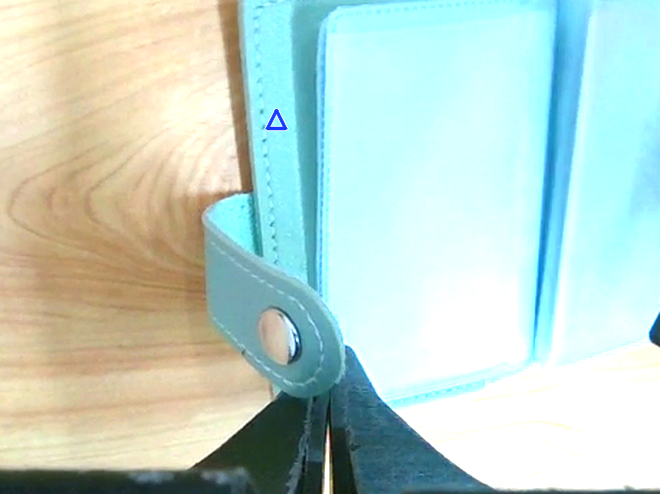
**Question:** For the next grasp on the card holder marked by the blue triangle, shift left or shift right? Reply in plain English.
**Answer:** Left, that's it.

